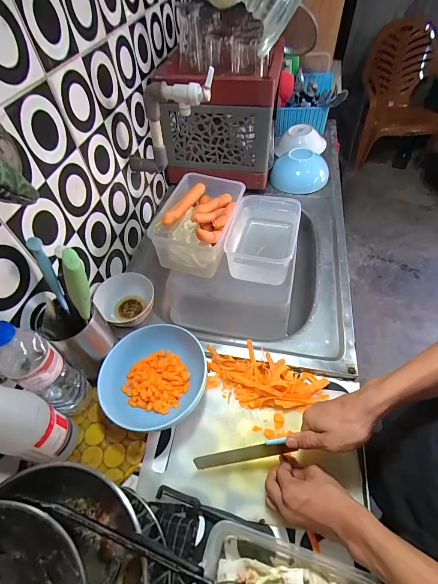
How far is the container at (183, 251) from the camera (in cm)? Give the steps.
Opposite edges: (208, 176), (176, 271)
Physical size ≈ 21.9 cm
Apparent size = √((208 − 176)² + (271 − 176)²) = 100 px
Focal length ≈ 290 px
Depth = focal length × physical size ÷ apparent size = 290 × 21.9 ÷ 100 = 63.5 cm
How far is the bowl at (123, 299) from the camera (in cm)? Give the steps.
Opposite edges: (92, 299), (154, 299)
Physical size ≈ 12.3 cm
Apparent size = 154 − 92 = 62 px
Depth = focal length × physical size ÷ apparent size = 290 × 12.3 ÷ 62 = 57.5 cm
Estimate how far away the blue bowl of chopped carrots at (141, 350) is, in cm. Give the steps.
Opposite edges: (98, 377), (207, 377)
Physical size ≈ 18.4 cm
Apparent size = 207 − 98 = 109 px
Depth = focal length × physical size ÷ apparent size = 290 × 18.4 ÷ 109 = 49.0 cm
